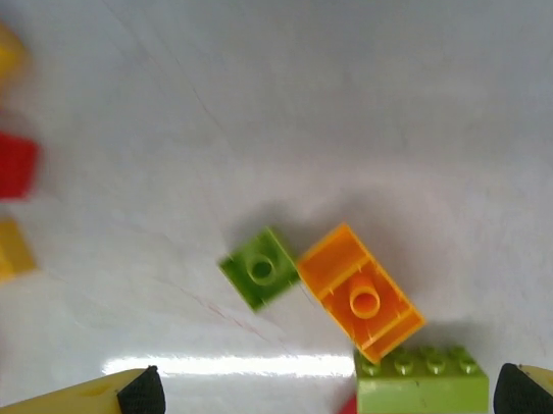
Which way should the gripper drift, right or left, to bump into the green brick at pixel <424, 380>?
Right.
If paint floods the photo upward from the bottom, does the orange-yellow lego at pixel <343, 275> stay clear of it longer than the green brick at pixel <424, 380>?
Yes.
